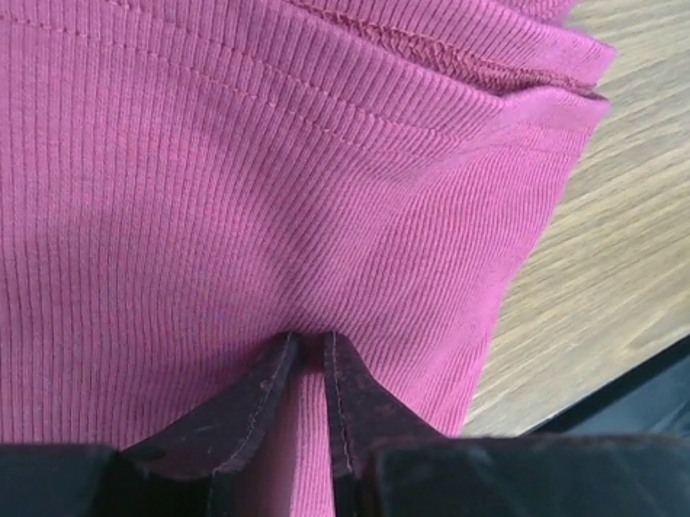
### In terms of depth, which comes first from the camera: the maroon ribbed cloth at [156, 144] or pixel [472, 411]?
The maroon ribbed cloth at [156, 144].

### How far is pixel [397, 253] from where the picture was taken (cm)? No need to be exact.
14 centimeters.

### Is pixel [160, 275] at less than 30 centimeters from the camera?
Yes.

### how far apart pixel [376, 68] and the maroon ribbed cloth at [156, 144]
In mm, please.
46 millimeters.

